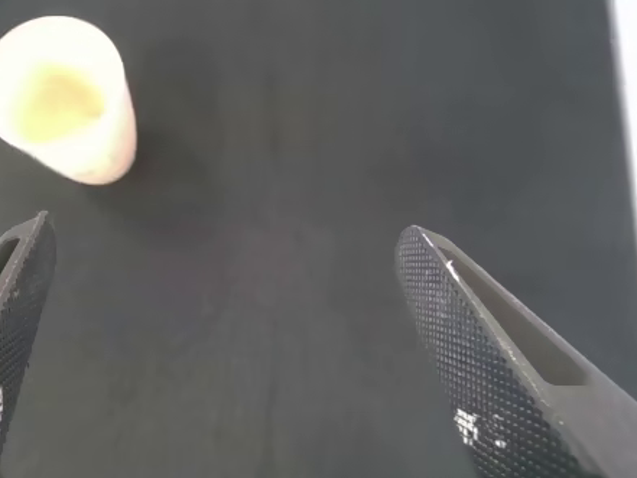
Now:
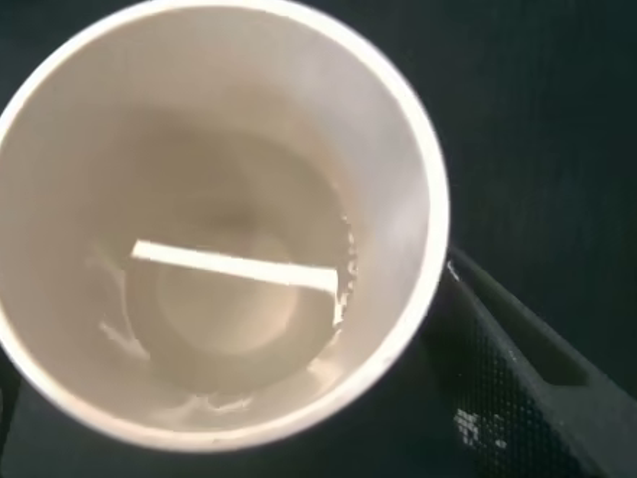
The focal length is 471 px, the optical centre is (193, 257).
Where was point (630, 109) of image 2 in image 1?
[279, 32]
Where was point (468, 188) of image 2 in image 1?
[209, 82]
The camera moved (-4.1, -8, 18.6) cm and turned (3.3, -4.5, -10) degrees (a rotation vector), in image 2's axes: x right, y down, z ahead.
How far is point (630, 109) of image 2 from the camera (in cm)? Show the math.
In image 1: (279, 32)
Lens distortion: too large to triangulate
Depth by eye ≈ 17.2 cm
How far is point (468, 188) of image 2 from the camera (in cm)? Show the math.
In image 1: (209, 82)
Lens distortion: small
Corrected for the turn = (209, 82) rotated by (-3.3, 4.5, 10) degrees = (273, 119)
Disparity in x = 273 − 468 = -195 px
Pixels from centre = 273 − 193 = 80 px
Depth = (focal length × move right − pixels from centre × move ahead) ÷ disparity = (471 × (-4.1) − 80 × 18.6) ÷ (-195) = (-1931.1 − 1488) ÷ (-195) = -3419.1 ÷ (-195) = 17.5 cm
